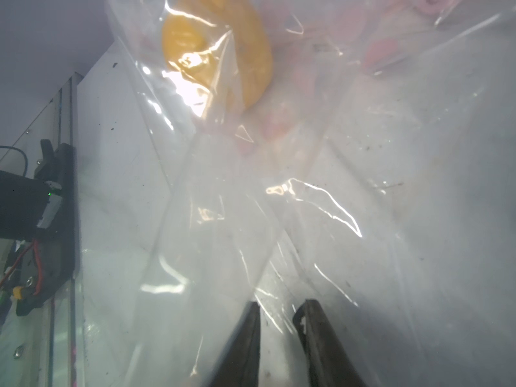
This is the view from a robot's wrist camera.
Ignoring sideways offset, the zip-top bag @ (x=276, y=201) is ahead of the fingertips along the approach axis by 52 mm.
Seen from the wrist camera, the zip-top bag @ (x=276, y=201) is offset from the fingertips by 3 mm to the left.
